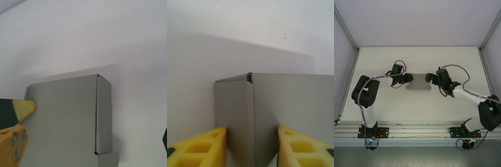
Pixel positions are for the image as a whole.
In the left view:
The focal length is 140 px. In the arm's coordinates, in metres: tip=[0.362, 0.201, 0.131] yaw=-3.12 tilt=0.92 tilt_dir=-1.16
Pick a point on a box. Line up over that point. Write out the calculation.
Box: pixel (66, 118)
Spot straight below the gripper: (132, 135)
Offset right in the image ~ -0.081 m
Offset up in the image ~ 0.023 m
Image right, in the arm's axes = (cos(yaw), sin(yaw)) = (cos(-3.12), sin(-3.12)) = (-1.000, -0.022)
Image up, in the arm's axes = (-sin(yaw), cos(yaw)) = (0.022, -1.000)
Move = offset right * image right + offset up * image up = -0.081 * (-1.000, -0.022) + 0.023 * (0.022, -1.000) = (0.082, -0.021) m
Target = tip + move = (0.362, 0.201) + (0.082, -0.021) = (0.444, 0.180) m
Distance to move = sqrt(0.082**2 + (-0.021)**2) = 0.085 m
Lined up already (within 0.02 m)? 0.085 >= 0.02, so no
